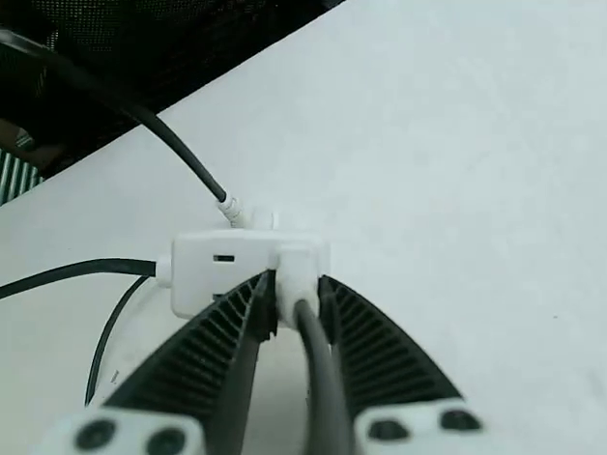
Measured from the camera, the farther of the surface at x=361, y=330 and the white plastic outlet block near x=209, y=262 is the white plastic outlet block near x=209, y=262.
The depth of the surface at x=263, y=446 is 196 mm.
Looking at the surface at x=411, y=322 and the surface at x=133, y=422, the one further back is the surface at x=411, y=322.
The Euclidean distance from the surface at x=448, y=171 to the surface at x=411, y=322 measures 79 mm.
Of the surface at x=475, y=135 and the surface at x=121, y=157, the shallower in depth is the surface at x=475, y=135.
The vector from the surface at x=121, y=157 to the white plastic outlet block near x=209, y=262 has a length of 229 mm.
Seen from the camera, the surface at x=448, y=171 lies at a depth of 218 mm.
